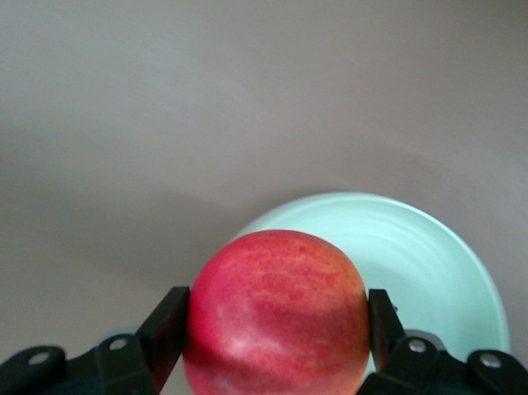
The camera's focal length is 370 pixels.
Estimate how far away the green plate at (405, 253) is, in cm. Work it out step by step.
Actual size: about 17.7 cm
Opposite edges: (290, 202), (506, 322)
Size in the image = sqrt((506 - 290)^2 + (322 - 202)^2) = 247 px
Distance = focal length * actual size / size in the image = 370 * 17.7 / 247 = 26.5 cm
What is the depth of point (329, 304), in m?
0.14
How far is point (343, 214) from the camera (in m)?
0.28
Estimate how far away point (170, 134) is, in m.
0.29
